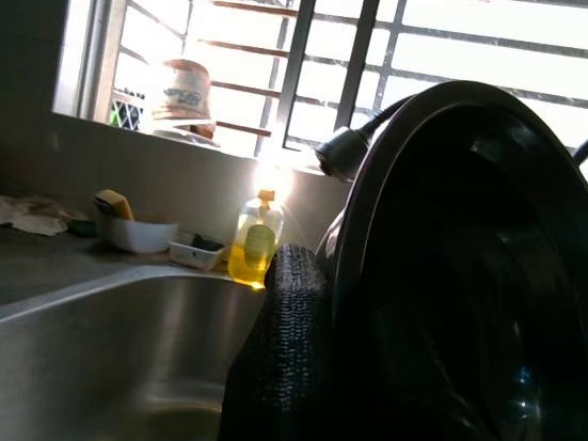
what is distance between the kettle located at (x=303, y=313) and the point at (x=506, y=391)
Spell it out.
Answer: No kettle visible
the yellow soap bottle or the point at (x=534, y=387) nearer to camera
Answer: The point at (x=534, y=387)
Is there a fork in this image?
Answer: No
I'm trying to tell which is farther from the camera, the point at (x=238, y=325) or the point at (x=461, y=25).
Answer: The point at (x=461, y=25)
